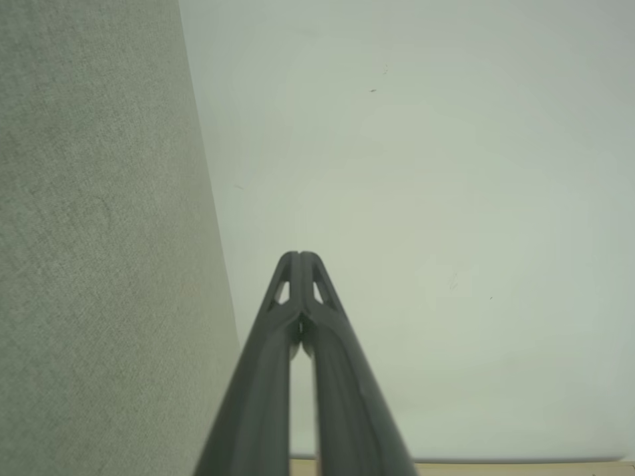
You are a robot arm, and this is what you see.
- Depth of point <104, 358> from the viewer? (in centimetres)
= 19.0
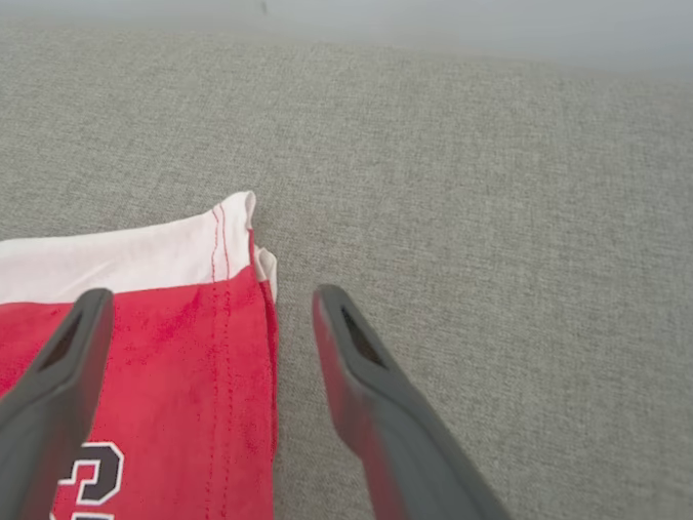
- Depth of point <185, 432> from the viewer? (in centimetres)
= 13.5
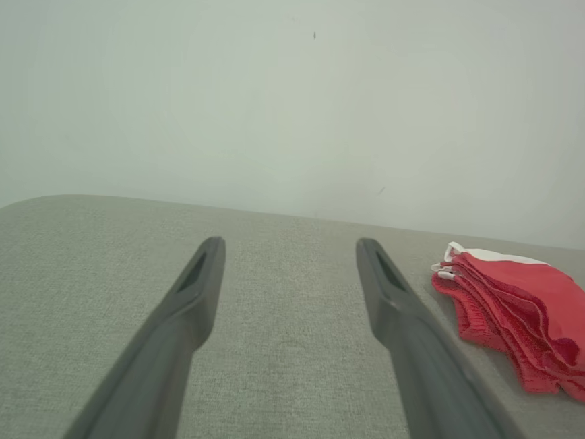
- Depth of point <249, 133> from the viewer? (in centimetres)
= 59.7
